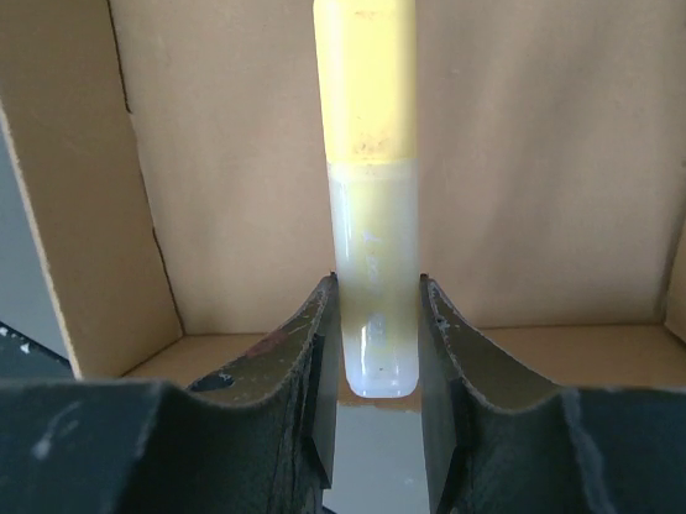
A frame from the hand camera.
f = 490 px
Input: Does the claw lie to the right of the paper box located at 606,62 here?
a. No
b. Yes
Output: a. No
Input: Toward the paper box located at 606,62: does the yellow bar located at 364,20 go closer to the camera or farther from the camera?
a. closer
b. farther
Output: b. farther
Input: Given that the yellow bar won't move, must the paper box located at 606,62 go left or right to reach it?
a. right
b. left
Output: b. left
